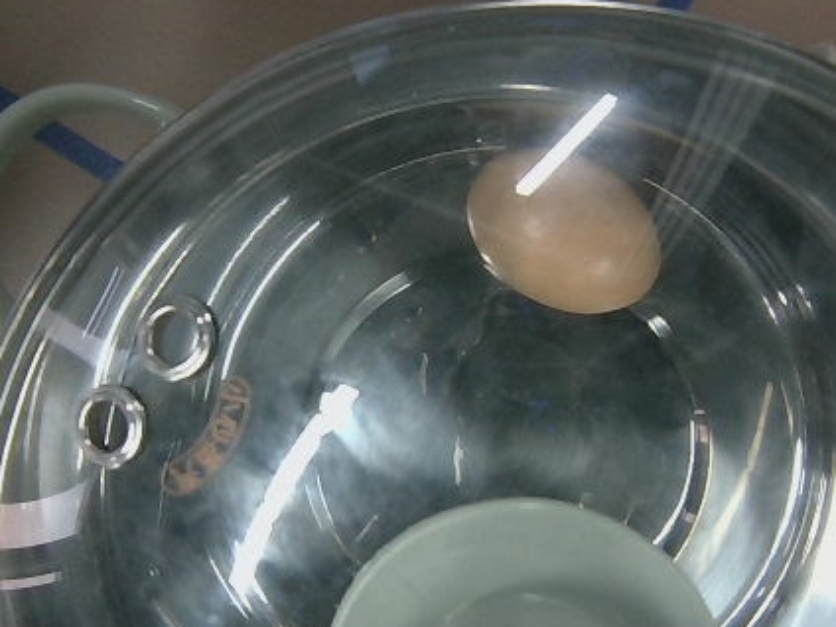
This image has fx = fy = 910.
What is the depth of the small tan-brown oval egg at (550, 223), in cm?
22.4
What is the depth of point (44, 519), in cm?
19.7
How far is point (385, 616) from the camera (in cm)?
15.9
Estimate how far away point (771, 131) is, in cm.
18.5
